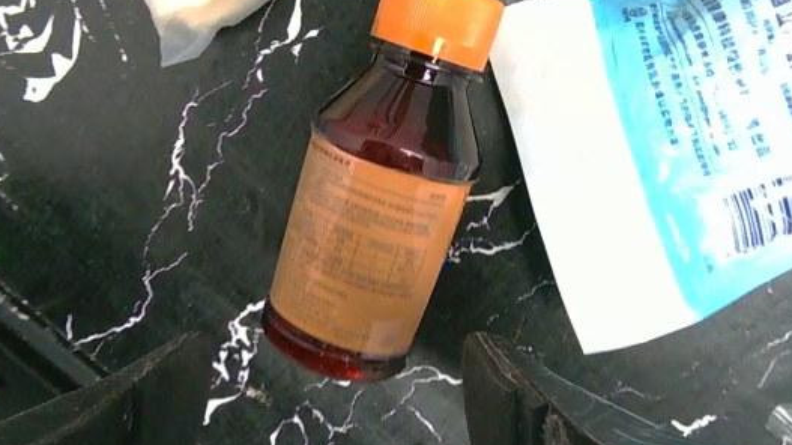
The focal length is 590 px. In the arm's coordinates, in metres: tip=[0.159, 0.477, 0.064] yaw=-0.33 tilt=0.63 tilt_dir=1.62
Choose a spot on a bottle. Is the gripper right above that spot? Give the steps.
Bottle: pixel (391, 166)
Spot straight below the gripper: (336, 341)
Gap right in the picture ≈ 0.013 m
Gap up in the picture ≈ 0.045 m
Picture right, in the arm's axes = (cos(yaw), sin(yaw)) = (cos(-0.33), sin(-0.33)) = (0.946, -0.324)
Picture up, in the arm's axes = (-sin(yaw), cos(yaw)) = (0.324, 0.946)
Move = gap right × picture right + gap up × picture up = 0.013 × (0.946, -0.324) + 0.045 × (0.324, 0.946) = (0.027, 0.038) m
New position = tip + move = (0.159, 0.477) + (0.027, 0.038) = (0.186, 0.515) m
Distance to move = √(0.027² + 0.038²) = 0.047 m
Lined up (within 0.02 m)? 0.047 ≥ 0.02, so no
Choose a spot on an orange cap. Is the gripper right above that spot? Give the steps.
Orange cap: pixel (435, 15)
Spot straight below the gripper: (336, 341)
Gap right in the picture ≈ 0.021 m
Gap up in the picture ≈ 0.077 m
Picture right, in the arm's axes = (cos(yaw), sin(yaw)) = (cos(-0.33), sin(-0.33)) = (0.946, -0.324)
Picture up, in the arm's axes = (-sin(yaw), cos(yaw)) = (0.324, 0.946)
Move = gap right × picture right + gap up × picture up = 0.021 × (0.946, -0.324) + 0.077 × (0.324, 0.946) = (0.045, 0.066) m
New position = tip + move = (0.159, 0.477) + (0.045, 0.066) = (0.204, 0.543) m
Distance to move = √(0.045² + 0.066²) = 0.080 m
Lined up (within 0.02 m)? 0.080 ≥ 0.02, so no
